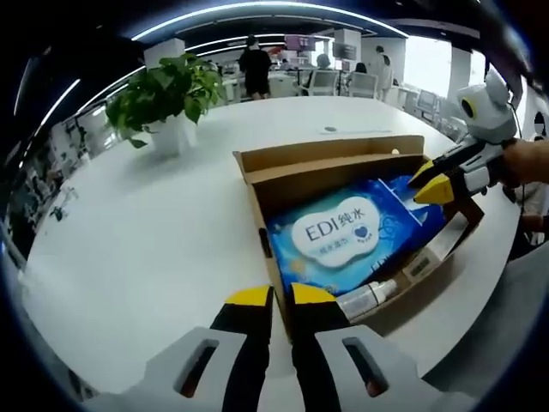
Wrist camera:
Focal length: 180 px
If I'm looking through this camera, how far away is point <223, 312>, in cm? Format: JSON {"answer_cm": 6.8}
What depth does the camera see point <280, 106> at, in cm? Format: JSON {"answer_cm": 75.4}
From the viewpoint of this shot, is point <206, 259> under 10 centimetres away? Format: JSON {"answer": false}
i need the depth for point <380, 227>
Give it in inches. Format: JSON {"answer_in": 7.6}
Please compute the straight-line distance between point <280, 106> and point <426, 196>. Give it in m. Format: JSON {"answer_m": 0.766}
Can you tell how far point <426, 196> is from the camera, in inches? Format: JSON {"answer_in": 5.9}
